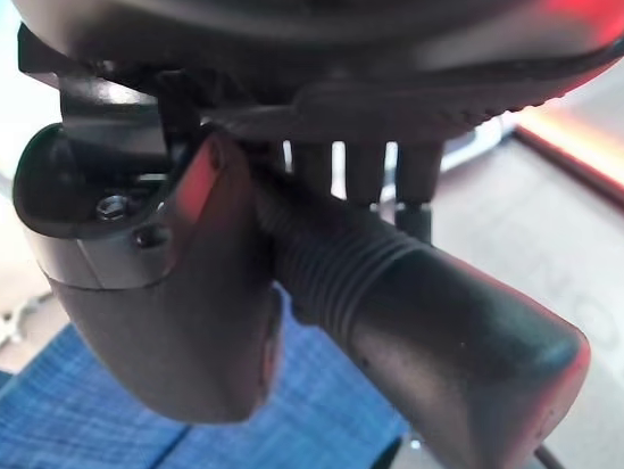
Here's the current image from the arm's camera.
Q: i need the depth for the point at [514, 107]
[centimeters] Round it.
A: around 7cm
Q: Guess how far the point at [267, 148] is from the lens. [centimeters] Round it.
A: around 11cm
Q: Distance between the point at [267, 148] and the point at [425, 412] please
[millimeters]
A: around 81mm
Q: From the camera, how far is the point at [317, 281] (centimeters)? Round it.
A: around 8cm
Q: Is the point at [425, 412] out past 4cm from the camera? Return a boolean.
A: true
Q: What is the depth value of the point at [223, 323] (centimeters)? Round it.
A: around 8cm
